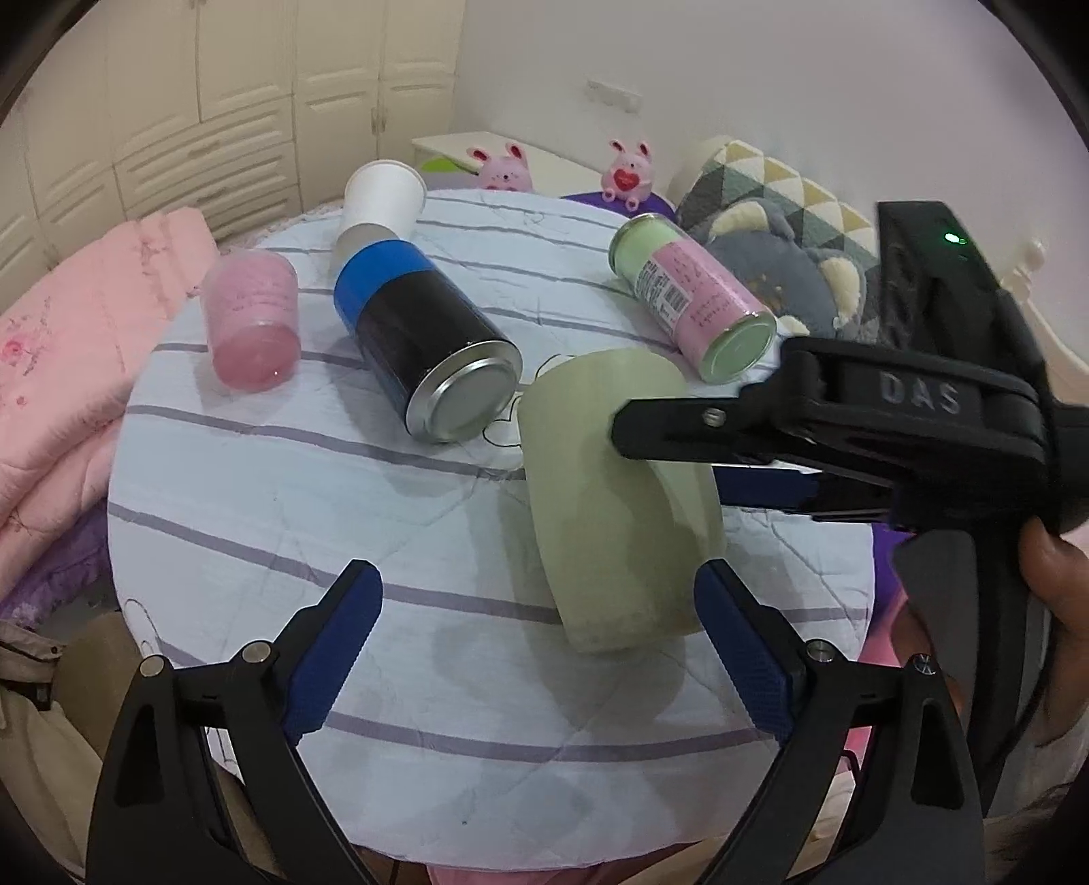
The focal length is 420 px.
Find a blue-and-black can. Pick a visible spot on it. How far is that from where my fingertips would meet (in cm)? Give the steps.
Where the fingertips would meet: pixel (534, 557), depth ≈ 13.1 cm
Blue-and-black can: pixel (448, 369), depth ≈ 17.0 cm
Ahead = object depth - fingertip depth = 17.0 - 13.1 = 3.9 cm
Right of the fingertips ≈ -3.6 cm
Down from the fingertips ≈ -6.7 cm
Distance = √(ahead² + right² + down²) = √(3.9² + (-3.6)² + (-6.7)²) = 8.5 cm
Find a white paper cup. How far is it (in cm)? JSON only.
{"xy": [387, 192], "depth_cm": 26.3}
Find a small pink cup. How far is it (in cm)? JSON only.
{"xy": [251, 290], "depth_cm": 18.3}
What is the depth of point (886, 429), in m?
0.062
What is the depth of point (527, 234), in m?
0.354
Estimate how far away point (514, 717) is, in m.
0.137
